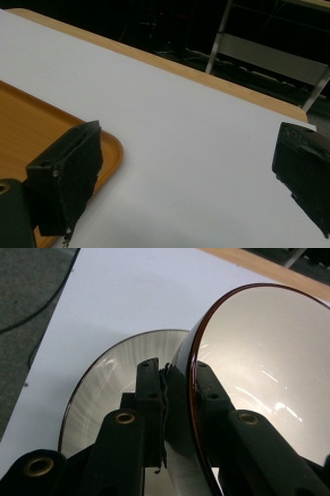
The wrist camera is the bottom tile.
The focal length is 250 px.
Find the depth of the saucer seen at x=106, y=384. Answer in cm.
approximately 16.2 centimeters
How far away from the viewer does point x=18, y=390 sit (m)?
approximately 0.753 meters
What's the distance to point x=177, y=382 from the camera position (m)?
approximately 0.093 meters
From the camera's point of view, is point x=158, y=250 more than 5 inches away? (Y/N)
Y
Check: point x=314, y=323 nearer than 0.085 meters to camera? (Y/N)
N
